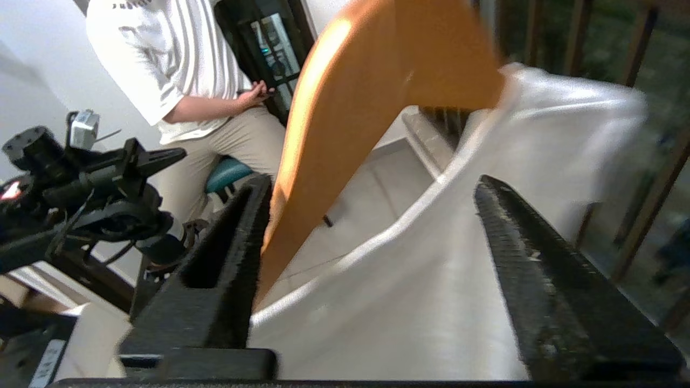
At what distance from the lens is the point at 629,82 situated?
0.572m

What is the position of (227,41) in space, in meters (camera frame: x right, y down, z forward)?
(-0.456, -0.581, 1.322)

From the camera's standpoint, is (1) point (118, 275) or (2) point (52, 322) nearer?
(2) point (52, 322)

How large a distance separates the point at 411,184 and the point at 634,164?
122.8 cm

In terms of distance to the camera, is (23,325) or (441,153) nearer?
(23,325)

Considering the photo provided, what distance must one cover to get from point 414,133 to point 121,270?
1446 mm

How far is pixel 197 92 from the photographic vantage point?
4.181 ft

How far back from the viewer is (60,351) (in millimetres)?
302

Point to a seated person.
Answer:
[178,81]

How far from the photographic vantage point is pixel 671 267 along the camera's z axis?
645 millimetres

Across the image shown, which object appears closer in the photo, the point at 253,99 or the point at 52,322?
the point at 52,322

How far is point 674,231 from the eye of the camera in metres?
0.609

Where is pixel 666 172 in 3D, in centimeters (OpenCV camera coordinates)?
(52.0, -3.6, 56.9)

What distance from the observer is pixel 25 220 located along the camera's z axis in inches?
20.16

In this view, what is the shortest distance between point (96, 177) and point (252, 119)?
0.839 metres

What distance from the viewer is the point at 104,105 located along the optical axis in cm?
146.1

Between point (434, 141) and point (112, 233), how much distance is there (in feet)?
4.401

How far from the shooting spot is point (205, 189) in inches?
53.55
